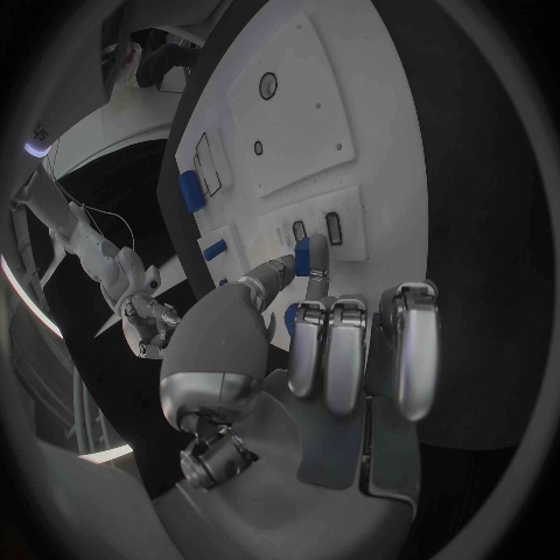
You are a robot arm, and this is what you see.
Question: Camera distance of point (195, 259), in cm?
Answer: 43.1 cm

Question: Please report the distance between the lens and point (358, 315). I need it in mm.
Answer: 63 mm

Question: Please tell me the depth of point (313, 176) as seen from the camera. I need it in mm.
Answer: 127 mm

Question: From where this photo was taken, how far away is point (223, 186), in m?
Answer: 0.181 m

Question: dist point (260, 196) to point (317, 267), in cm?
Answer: 9.4 cm

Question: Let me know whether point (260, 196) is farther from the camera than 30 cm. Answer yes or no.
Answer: no

